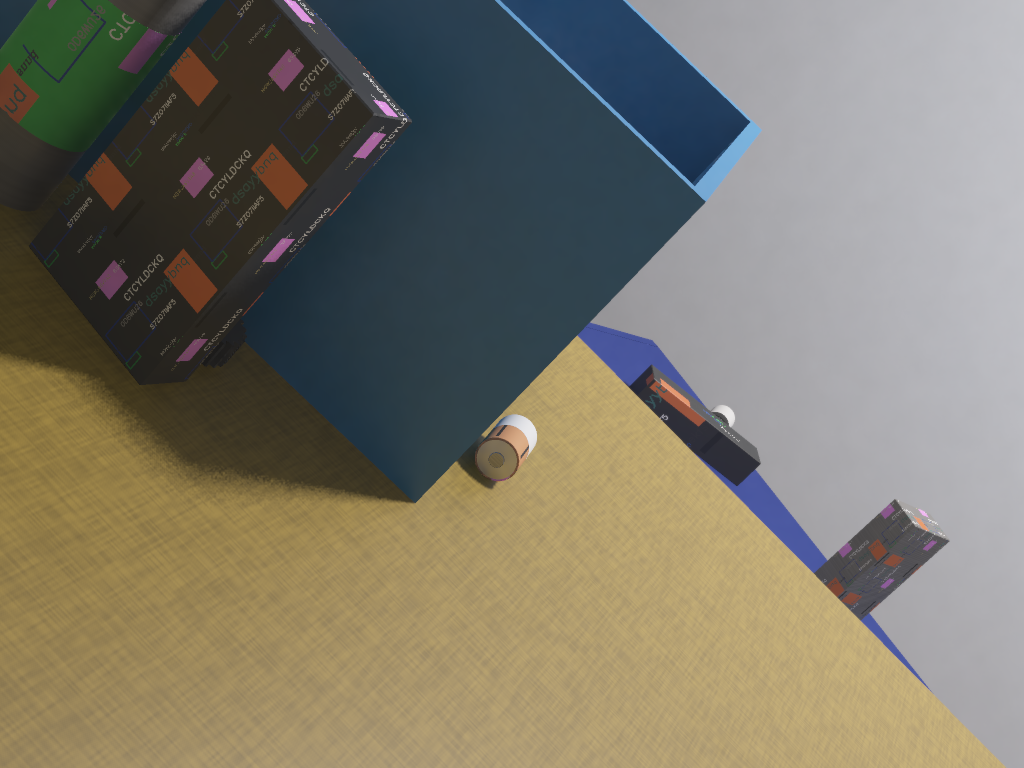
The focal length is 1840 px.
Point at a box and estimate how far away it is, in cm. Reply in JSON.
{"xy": [217, 184], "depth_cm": 82.2}
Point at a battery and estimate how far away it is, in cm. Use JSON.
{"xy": [505, 448], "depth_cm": 103.8}
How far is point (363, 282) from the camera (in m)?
0.934
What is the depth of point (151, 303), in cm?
83.9
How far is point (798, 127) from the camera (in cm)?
386.7
